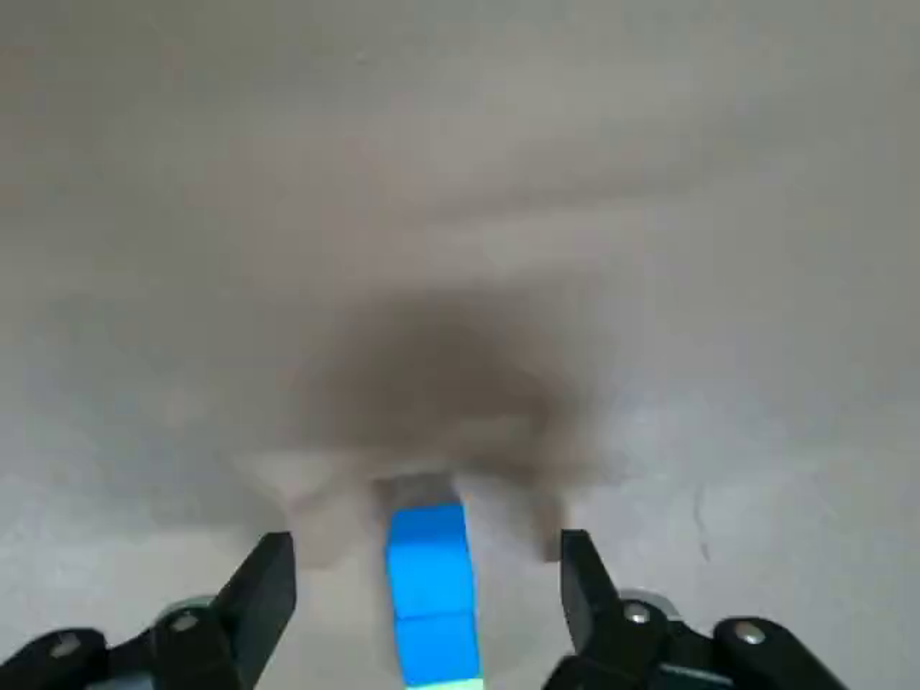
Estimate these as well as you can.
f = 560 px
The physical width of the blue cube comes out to 2.0 centimeters.
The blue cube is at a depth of 13.6 centimeters.
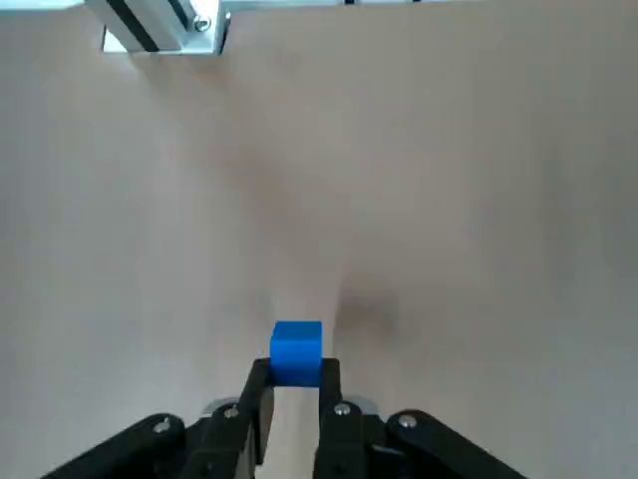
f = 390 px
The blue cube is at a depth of 14.7 centimeters.
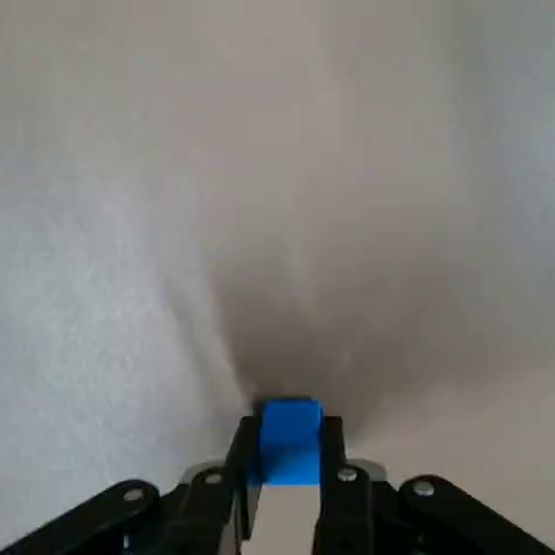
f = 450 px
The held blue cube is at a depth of 13.5 centimeters.
